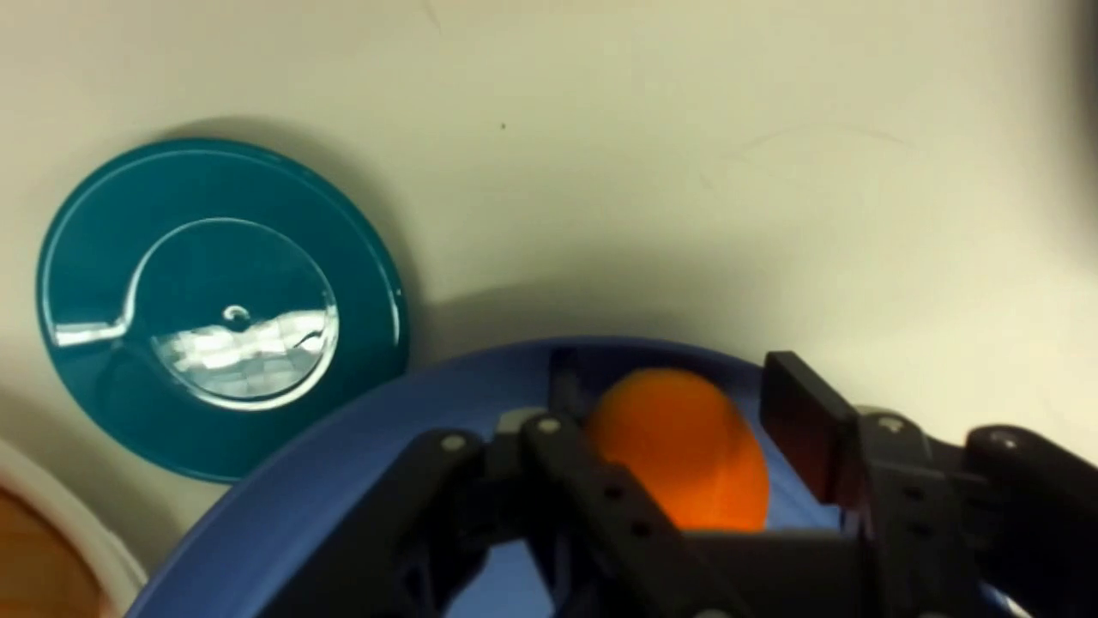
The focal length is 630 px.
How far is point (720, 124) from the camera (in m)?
0.180
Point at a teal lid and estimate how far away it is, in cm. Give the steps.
Pixel: (215, 283)
Opposite edges: (68, 390), (352, 203)
Size in the image = sqrt((352 - 68)^2 + (390 - 203)^2) = 340 px
True size: about 9.8 cm
Depth = focal length * true size / size in the image = 630 * 9.8 / 340 = 18.2 cm
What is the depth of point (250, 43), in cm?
17.3
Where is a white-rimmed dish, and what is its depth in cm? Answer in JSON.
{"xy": [87, 533], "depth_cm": 17.8}
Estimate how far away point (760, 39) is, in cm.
17.5
